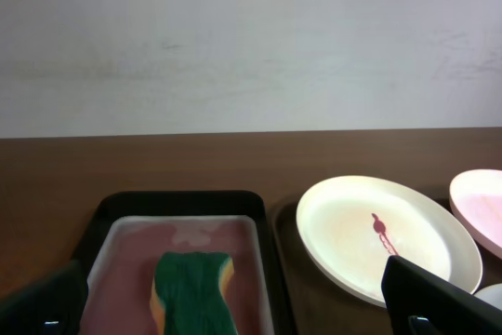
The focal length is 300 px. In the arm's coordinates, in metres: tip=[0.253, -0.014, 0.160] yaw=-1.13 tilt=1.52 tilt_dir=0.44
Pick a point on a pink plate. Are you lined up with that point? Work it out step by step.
Pink plate: at (501, 219)
Going straight down, the gripper lands: below the picture
Offset right in the picture ≈ 0.337 m
Offset up in the picture ≈ 0.229 m
Picture right, in the arm's axes = (cos(yaw), sin(yaw)) = (cos(-1.13), sin(-1.13)) = (0.427, -0.904)
Picture up, in the arm's axes = (-sin(yaw), cos(yaw)) = (0.904, 0.427)
Move = offset right × picture right + offset up × picture up = 0.337 × (0.427, -0.904) + 0.229 × (0.904, 0.427) = (0.351, -0.207) m
Target = tip + move = (0.253, -0.014) + (0.351, -0.207) = (0.604, -0.221) m
Length of the move = √(0.351² + (-0.207)²) = 0.407 m
Lined up (within 0.02 m)? 0.407 ≥ 0.02, so no
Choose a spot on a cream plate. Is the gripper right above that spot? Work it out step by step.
Cream plate: at (385, 236)
Going straight down, the gripper lands: below the picture
Offset right in the picture ≈ 0.177 m
Offset up in the picture ≈ 0.197 m
Picture right, in the arm's axes = (cos(yaw), sin(yaw)) = (cos(-1.13), sin(-1.13)) = (0.427, -0.904)
Picture up, in the arm's axes = (-sin(yaw), cos(yaw)) = (0.904, 0.427)
Move = offset right × picture right + offset up × picture up = 0.177 × (0.427, -0.904) + 0.197 × (0.904, 0.427) = (0.254, -0.076) m
Target = tip + move = (0.253, -0.014) + (0.254, -0.076) = (0.507, -0.090) m
Length of the move = √(0.254² + (-0.076)²) = 0.265 m
Lined up (within 0.02 m)? 0.265 ≥ 0.02, so no
